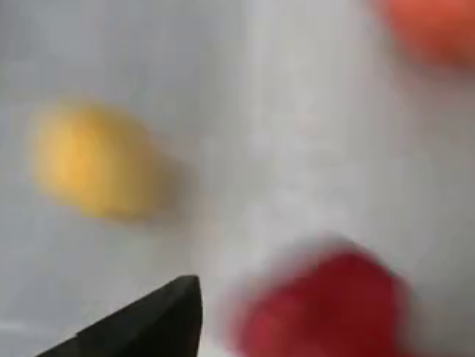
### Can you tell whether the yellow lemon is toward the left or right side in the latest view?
left

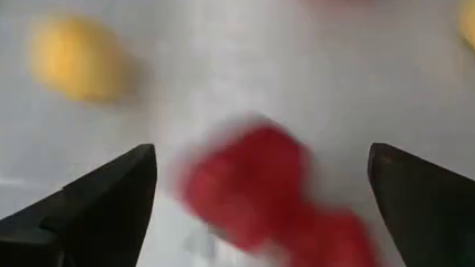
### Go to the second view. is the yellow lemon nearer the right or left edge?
left

